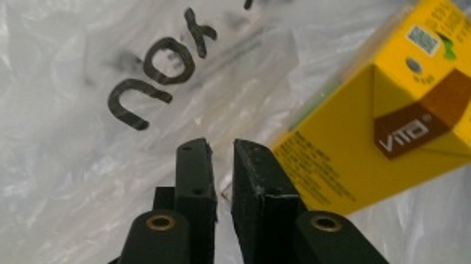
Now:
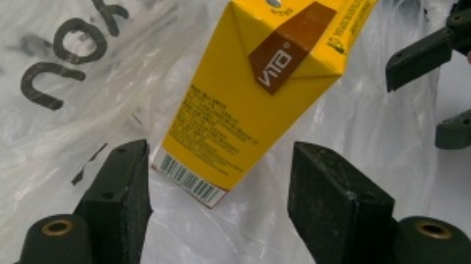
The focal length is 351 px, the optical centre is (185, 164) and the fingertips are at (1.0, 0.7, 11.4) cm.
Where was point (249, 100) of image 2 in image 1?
[359, 159]
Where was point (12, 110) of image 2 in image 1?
[97, 125]
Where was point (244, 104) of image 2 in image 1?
[352, 161]
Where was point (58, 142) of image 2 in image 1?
[145, 168]
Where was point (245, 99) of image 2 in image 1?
[356, 157]
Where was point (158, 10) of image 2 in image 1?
[244, 33]
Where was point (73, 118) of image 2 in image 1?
[157, 141]
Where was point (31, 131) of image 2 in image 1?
[114, 148]
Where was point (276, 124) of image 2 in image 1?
[383, 188]
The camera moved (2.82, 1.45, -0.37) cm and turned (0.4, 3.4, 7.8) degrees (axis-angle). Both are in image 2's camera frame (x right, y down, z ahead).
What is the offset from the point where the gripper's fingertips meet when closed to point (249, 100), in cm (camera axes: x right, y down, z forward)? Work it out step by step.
In image 1: (359, 159)
Lens distortion: small
Without the rotation = (359, 159) rotated by (-0.4, -3.4, -7.8) degrees = (332, 140)
Shift in x = 332 - 249 = 83 px
Pixels from centre = 332 - 185 = 147 px
Depth = (focal length * move right - pixels from centre * move ahead) / shift = (351 * 2.82 - 147 * (-0.37)) / 83 = (989.82 - (-54.39)) / 83 = 1044.21 / 83 = 12.6 cm
Right of the camera = (x - centre x) * depth / focal length = (249 - 185) * 12.6 / 351 = 2.3 cm
Down from the camera = (y - centre y) * depth / focal length = (100 - 164) * 12.6 / 351 = -2.3 cm
Offset = (right, down, depth) - fingertips = (2.3, -2.3, 12.6) - (1.0, 0.7, 11.4) = (1.3, -3.0, 1.2) cm
Is that point where the fingertips would close? no
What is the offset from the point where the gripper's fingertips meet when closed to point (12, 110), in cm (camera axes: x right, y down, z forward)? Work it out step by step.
In image 1: (97, 125)
Lens distortion: small
Without the rotation = (97, 125) rotated by (-0.4, -3.4, -7.8) degrees = (70, 141)
Shift in x = 70 - 12 = 58 px
Pixels from centre = 70 - 185 = -115 px
Depth = (focal length * move right - pixels from centre * move ahead) / shift = (351 * 2.82 - (-115) * (-0.37)) / 58 = (989.82 - 42.55) / 58 = 947.27 / 58 = 16.3 cm
Right of the camera = (x - centre x) * depth / focal length = (12 - 185) * 16.3 / 351 = -8.0 cm
Down from the camera = (y - centre y) * depth / focal length = (110 - 164) * 16.3 / 351 = -2.5 cm
Offset = (right, down, depth) - fingertips = (-8.0, -2.5, 16.3) - (1.0, 0.7, 11.4) = (-9.0, -3.2, 4.9) cm
Is that point where the fingertips would close? no
